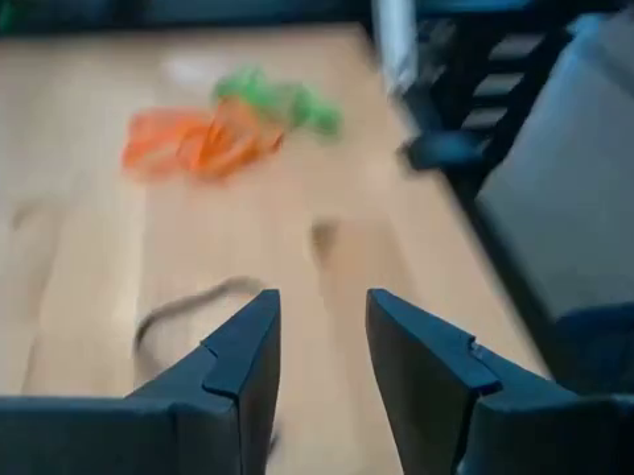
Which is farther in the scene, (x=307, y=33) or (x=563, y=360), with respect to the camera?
(x=307, y=33)

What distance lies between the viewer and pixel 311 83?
1.194ft

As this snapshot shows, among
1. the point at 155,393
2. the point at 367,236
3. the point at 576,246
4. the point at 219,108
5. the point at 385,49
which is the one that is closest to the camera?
the point at 155,393

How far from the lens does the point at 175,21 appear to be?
0.387 meters

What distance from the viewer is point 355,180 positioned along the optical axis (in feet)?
0.939

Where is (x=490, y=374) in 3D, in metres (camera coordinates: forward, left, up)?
(0.066, -0.026, -0.020)

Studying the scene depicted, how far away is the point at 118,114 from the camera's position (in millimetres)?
315

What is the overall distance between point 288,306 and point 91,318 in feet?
0.320

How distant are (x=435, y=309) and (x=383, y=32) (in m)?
0.252

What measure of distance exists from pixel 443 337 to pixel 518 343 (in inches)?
6.25

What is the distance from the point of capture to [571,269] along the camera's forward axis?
0.960 m

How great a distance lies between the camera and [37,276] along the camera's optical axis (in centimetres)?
21.5

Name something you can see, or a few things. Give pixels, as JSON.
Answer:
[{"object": "dark band", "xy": [189, 317]}]

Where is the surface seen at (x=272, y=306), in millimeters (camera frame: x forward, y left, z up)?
(93, 10, -15)

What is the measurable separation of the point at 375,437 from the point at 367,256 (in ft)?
0.318

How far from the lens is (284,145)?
0.994 feet

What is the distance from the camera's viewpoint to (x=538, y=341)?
0.711 ft

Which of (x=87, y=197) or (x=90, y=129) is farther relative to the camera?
(x=90, y=129)
